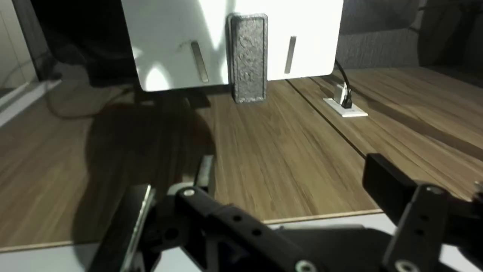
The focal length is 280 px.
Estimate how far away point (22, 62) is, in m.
1.083
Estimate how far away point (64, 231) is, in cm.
46.5
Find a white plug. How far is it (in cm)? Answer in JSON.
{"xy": [339, 93], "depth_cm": 87.7}
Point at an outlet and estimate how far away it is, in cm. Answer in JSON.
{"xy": [354, 112], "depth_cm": 83.8}
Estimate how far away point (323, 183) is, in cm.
56.3
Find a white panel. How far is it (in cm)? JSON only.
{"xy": [166, 42], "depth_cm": 39.0}
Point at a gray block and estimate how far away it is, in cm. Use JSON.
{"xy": [248, 58], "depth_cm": 39.2}
